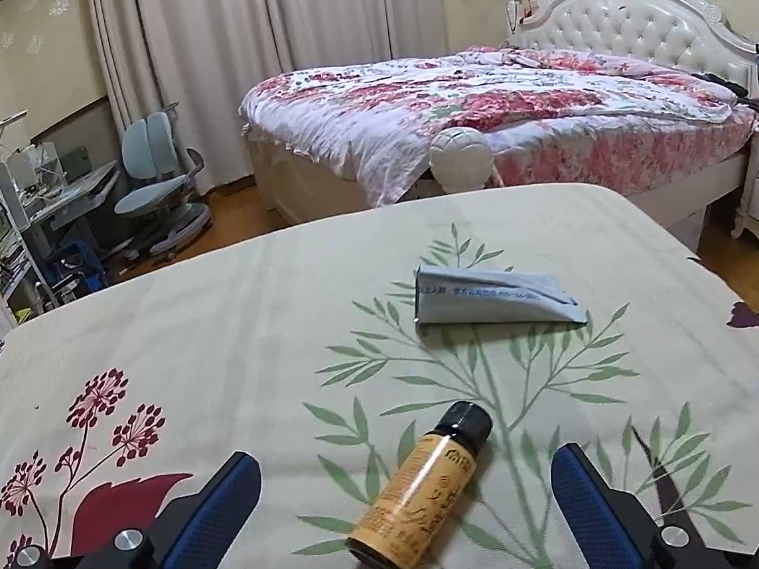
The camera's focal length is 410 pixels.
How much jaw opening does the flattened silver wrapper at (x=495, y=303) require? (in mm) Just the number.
27
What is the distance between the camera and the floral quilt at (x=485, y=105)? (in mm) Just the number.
633
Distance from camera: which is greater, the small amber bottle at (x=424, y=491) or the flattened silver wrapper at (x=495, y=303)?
flattened silver wrapper
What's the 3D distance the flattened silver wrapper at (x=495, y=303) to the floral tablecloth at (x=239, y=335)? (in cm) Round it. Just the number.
15
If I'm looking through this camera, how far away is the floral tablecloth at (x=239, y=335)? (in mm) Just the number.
242
